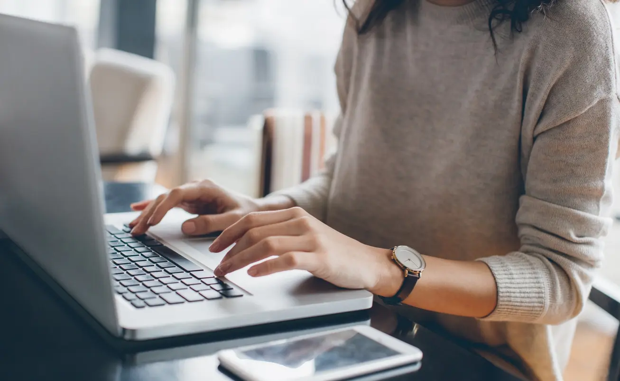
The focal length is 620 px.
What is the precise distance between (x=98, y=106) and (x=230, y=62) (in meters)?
1.41

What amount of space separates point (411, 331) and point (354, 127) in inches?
22.9

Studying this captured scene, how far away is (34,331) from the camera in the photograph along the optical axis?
48 cm

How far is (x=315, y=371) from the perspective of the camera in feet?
1.44

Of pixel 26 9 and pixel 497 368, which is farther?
pixel 26 9

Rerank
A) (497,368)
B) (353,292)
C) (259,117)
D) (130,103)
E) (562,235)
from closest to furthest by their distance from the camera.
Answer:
1. (497,368)
2. (353,292)
3. (562,235)
4. (130,103)
5. (259,117)

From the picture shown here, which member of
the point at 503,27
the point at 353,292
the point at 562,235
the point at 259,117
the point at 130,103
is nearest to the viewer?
the point at 353,292

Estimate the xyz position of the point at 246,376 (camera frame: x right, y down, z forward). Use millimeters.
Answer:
(-44, 129, 430)

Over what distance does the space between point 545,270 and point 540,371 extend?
0.20m

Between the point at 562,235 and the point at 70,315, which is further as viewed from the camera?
the point at 562,235

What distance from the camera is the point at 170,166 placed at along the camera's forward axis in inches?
145

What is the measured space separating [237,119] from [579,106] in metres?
3.02

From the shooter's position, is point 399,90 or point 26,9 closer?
point 399,90

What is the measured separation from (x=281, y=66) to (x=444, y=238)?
2.68m

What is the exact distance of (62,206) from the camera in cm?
49

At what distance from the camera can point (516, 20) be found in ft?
2.80

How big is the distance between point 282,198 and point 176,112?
108 inches

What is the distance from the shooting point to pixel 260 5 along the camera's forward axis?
3.41 metres

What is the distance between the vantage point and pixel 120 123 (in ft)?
7.43

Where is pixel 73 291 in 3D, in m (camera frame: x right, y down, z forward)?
(-0.21, 0.09, 0.54)

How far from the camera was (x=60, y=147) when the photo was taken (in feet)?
1.52

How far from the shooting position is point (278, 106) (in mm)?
3547

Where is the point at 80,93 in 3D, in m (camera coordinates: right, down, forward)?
(-0.15, -0.06, 0.41)
